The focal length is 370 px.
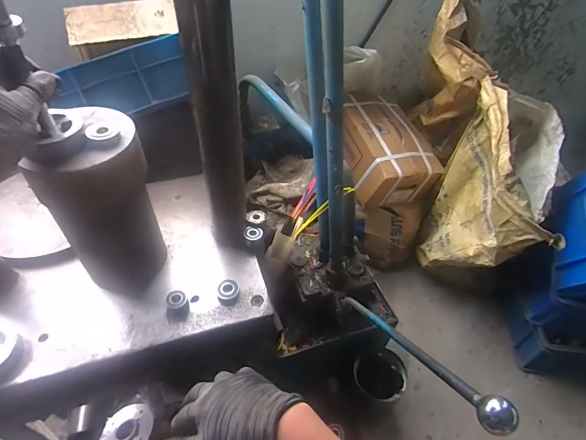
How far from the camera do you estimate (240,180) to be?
2.068 ft

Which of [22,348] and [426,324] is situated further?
[426,324]

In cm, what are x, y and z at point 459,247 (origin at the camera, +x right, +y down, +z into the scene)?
(44.3, 7.4, 97.9)

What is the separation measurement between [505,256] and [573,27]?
48.73 inches

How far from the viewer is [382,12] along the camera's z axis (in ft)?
3.708

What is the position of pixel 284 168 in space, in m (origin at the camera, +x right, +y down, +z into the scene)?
(-0.025, -0.148, 1.056)

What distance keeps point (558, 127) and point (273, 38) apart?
2.580ft

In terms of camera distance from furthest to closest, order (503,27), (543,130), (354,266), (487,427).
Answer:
(503,27) > (543,130) > (354,266) > (487,427)

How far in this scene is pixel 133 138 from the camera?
492 millimetres

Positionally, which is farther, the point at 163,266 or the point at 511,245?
the point at 511,245

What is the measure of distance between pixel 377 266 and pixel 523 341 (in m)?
0.447

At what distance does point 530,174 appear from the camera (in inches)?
36.34

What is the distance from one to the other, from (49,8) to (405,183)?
1.006 m

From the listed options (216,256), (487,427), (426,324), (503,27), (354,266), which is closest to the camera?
(487,427)

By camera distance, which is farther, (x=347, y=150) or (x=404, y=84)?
(x=404, y=84)

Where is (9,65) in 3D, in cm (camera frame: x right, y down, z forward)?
(-29.9, -16.3, 38.7)

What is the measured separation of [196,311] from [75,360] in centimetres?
18.2

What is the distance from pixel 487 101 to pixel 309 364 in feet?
2.781

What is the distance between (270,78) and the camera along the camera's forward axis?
1.169 metres

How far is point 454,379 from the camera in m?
0.341

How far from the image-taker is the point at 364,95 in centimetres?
118.9

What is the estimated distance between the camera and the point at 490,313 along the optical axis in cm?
110.1

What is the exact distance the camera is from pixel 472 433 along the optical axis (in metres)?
0.882
